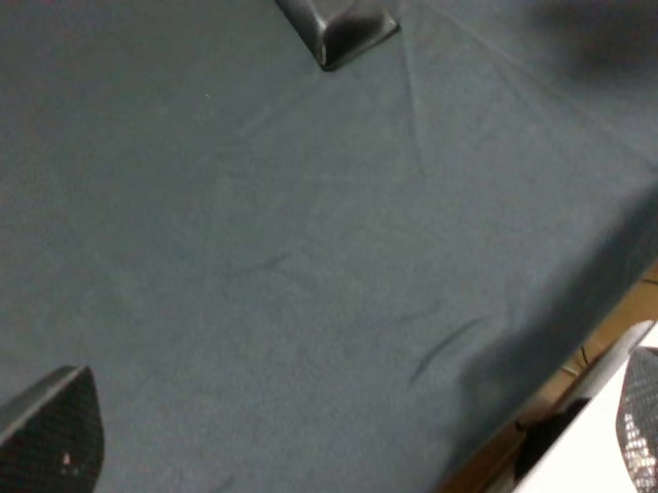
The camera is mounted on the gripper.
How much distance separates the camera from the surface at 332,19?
Around 0.430 meters.
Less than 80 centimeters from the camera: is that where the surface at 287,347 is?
yes
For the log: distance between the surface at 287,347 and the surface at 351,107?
~0.176 meters
